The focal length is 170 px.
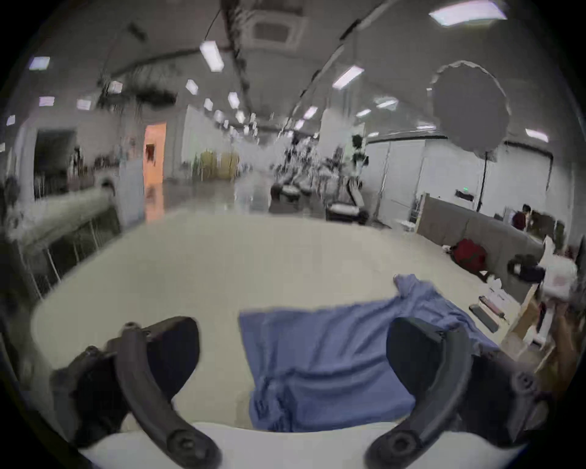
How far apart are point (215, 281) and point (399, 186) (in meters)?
3.38

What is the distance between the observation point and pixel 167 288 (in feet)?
1.27

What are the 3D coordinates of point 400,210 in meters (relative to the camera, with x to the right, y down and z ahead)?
(1.983, -0.460, 2.796)

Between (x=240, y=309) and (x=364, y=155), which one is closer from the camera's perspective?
(x=240, y=309)

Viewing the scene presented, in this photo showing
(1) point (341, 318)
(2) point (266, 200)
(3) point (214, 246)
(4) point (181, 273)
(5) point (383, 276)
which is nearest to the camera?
(1) point (341, 318)

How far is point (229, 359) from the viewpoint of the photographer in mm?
248

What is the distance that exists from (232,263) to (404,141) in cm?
349.2

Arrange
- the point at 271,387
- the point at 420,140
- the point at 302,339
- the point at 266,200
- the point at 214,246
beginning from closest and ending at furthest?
the point at 271,387, the point at 302,339, the point at 214,246, the point at 420,140, the point at 266,200

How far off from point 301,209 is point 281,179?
39.01 inches

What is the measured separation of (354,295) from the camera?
1.461ft

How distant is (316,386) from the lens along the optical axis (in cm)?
21.4

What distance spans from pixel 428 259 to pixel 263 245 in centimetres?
79.5

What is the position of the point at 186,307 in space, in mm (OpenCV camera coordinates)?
(-257, 175, 343)

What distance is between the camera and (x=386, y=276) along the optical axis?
0.54 metres

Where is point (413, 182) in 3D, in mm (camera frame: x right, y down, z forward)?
(2044, -893, 2420)

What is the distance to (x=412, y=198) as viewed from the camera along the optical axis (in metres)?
2.47

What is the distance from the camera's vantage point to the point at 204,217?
94.9cm

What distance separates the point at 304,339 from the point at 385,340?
0.582 ft

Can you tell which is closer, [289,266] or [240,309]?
[240,309]

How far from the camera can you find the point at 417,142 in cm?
218.0

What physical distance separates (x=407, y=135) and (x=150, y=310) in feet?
12.44

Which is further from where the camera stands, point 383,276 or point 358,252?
point 358,252

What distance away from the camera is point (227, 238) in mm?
724
